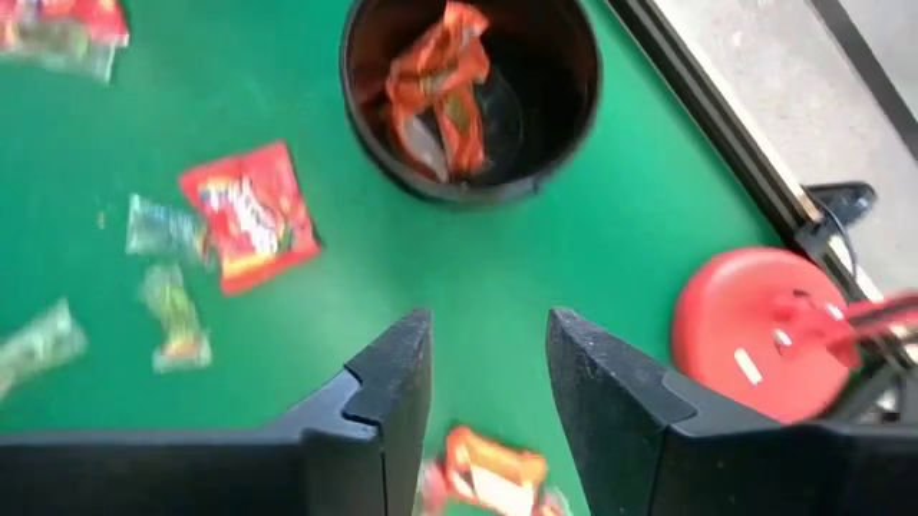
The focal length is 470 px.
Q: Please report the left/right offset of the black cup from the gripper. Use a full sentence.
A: Lining my fingers up with the black cup takes a sideways move of 2.0 inches to the right.
